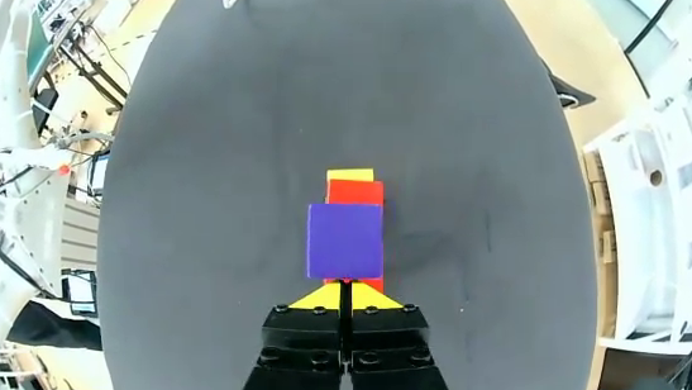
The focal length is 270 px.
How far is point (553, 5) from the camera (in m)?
1.61
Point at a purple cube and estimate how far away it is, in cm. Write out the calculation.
Pixel: (343, 247)
Edges: (308, 241), (382, 241)
Apparent size = 382 - 308 = 74 px
Actual size ≈ 3.4 cm
Distance from the camera = focal length * actual size / apparent size = 270 * 3.4 / 74 = 12.4 cm
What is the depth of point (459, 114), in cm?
28.8
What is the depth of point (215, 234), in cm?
24.4
